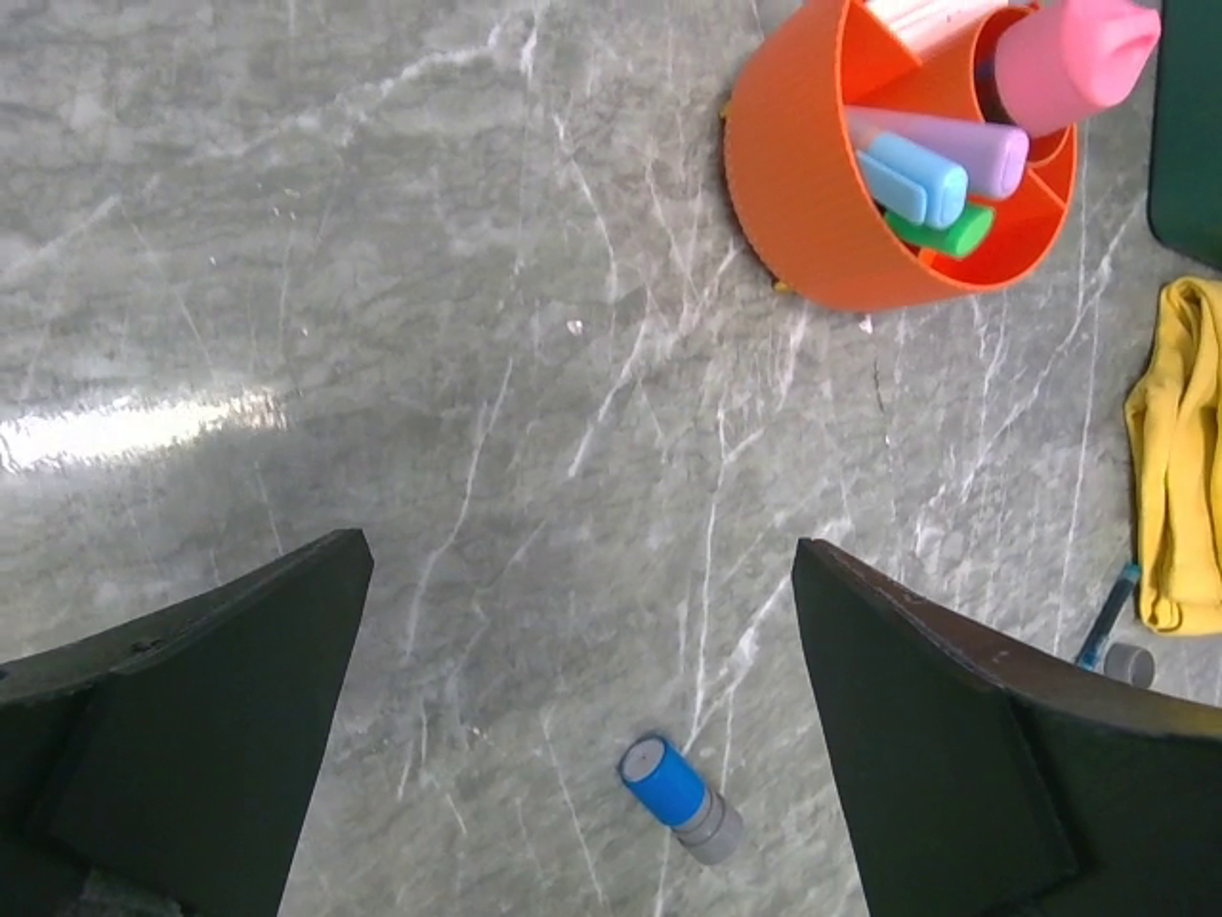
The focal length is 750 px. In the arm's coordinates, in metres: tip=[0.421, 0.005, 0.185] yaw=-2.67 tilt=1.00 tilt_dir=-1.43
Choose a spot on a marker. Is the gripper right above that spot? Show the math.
Marker: at (913, 182)
Going straight down, the gripper lands at: (407, 521)
Error right in the image ≈ 0.149 m
Error up in the image ≈ 0.123 m
Image right, in the arm's axes = (cos(yaw), sin(yaw)) = (cos(-2.67), sin(-2.67)) = (-0.891, -0.454)
Image up, in the arm's axes = (-sin(yaw), cos(yaw)) = (0.454, -0.891)
Move = error right * image right + error up * image up = 0.149 * (-0.891, -0.454) + 0.123 * (0.454, -0.891) = (-0.077, -0.177) m
New position = tip + move = (0.421, 0.005) + (-0.077, -0.177) = (0.344, -0.172) m
Distance to move = sqrt((-0.077)^2 + (-0.177)^2) = 0.193 m
Lined up (within 0.02 m)? 0.193 >= 0.02, so no
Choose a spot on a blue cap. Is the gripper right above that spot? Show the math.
Blue cap: at (655, 772)
Going straight down, the gripper lands at: (407, 521)
Error right in the image ≈ 0.105 m
Error up in the image ≈ -0.110 m
Image right, in the arm's axes = (cos(yaw), sin(yaw)) = (cos(-2.67), sin(-2.67)) = (-0.891, -0.454)
Image up, in the arm's axes = (-sin(yaw), cos(yaw)) = (0.454, -0.891)
Move = error right * image right + error up * image up = 0.105 * (-0.891, -0.454) + (-0.110) * (0.454, -0.891) = (-0.143, 0.050) m
New position = tip + move = (0.421, 0.005) + (-0.143, 0.050) = (0.278, 0.055) m
Distance to move = sqrt((-0.143)^2 + 0.050^2) = 0.151 m
Lined up (within 0.02 m)? 0.151 >= 0.02, so no
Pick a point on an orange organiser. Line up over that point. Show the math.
Orange organiser: at (808, 214)
Going straight down, the gripper lands at: (407, 521)
Error right in the image ≈ 0.149 m
Error up in the image ≈ 0.129 m
Image right, in the arm's axes = (cos(yaw), sin(yaw)) = (cos(-2.67), sin(-2.67)) = (-0.891, -0.454)
Image up, in the arm's axes = (-sin(yaw), cos(yaw)) = (0.454, -0.891)
Move = error right * image right + error up * image up = 0.149 * (-0.891, -0.454) + 0.129 * (0.454, -0.891) = (-0.074, -0.183) m
New position = tip + move = (0.421, 0.005) + (-0.074, -0.183) = (0.347, -0.178) m
Distance to move = sqrt((-0.074)^2 + (-0.183)^2) = 0.197 m
Lined up before moving (within 0.02 m)? 0.197 >= 0.02, so no
